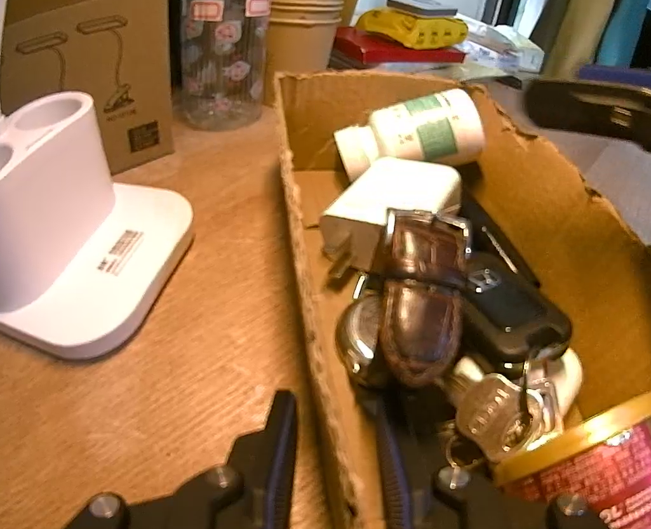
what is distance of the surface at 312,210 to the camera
It's 8.1 in away.

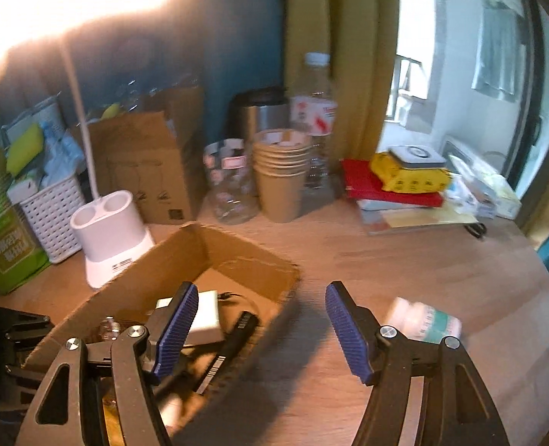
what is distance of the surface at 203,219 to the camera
It's 13.4 in away.

